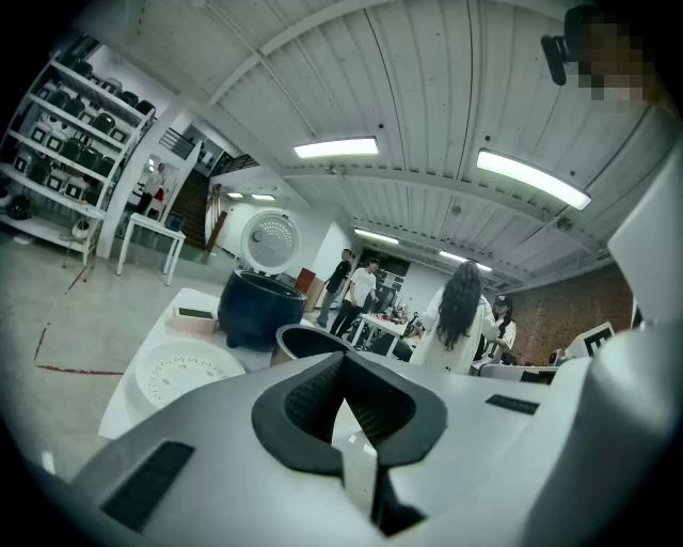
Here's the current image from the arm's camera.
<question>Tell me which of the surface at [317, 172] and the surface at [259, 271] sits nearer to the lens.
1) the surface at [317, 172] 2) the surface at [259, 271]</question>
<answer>2</answer>
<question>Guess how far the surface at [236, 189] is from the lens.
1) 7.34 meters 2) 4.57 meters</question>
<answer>2</answer>
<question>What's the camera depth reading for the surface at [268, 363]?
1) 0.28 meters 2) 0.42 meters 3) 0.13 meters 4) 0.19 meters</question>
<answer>2</answer>
